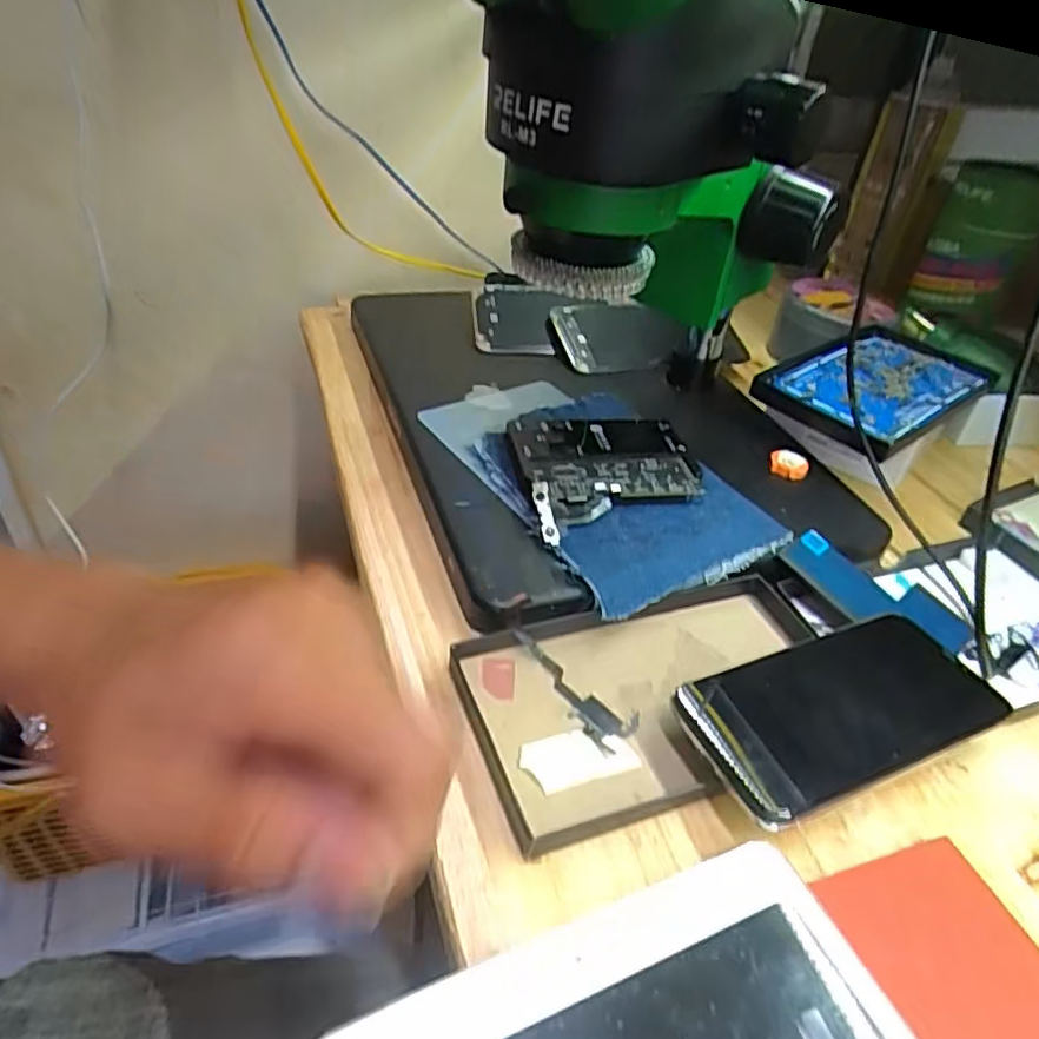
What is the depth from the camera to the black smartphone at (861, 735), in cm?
30.4
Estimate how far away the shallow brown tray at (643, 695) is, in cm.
32.2
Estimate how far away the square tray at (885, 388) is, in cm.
48.3
